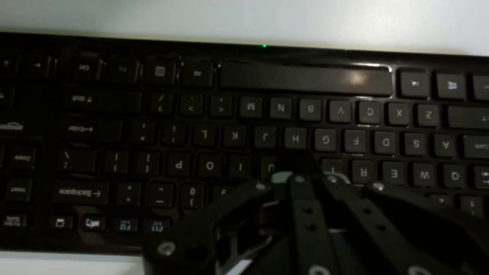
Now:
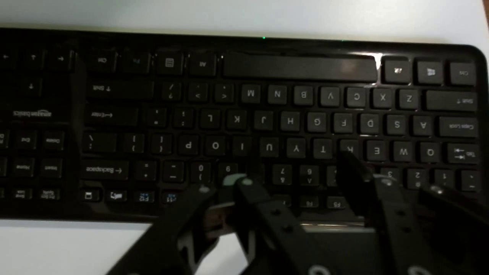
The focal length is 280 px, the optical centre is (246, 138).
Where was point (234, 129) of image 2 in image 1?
[231, 147]
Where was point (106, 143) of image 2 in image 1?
[84, 161]
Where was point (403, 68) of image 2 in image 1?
[421, 81]
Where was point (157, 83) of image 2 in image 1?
[145, 94]
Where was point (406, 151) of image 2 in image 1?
[427, 174]
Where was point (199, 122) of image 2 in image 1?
[191, 138]
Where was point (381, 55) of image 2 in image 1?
[396, 66]
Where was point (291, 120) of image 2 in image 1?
[296, 138]
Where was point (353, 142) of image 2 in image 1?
[367, 163]
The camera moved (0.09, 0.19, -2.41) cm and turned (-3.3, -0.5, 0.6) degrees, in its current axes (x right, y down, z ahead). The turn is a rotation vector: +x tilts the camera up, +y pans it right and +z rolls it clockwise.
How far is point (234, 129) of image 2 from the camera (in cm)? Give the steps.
In image 1: (231, 147)
Lens distortion: small
With the camera's turn undone = (231, 147) rotated by (3.3, 0.5, -0.6) degrees = (233, 131)
Disparity in y = 131 - 129 = 2 px, too small to triangulate
Depth: about 19.6 cm
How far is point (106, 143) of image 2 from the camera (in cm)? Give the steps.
In image 1: (84, 161)
Lens distortion: small
With the camera's turn undone = (84, 161) rotated by (3.3, 0.5, -0.6) degrees = (88, 146)
Disparity in x = 88 - 106 = -18 px
Pixels from centre = 88 - 246 = -158 px
Depth = (focal length * move right - pixels from centre * move ahead) / disparity = (280 * 0.09 - (-158) * (-2.41)) / (-18) = (25.2 - 380.78) / (-18) = -355.58 / (-18) = 19.8 cm
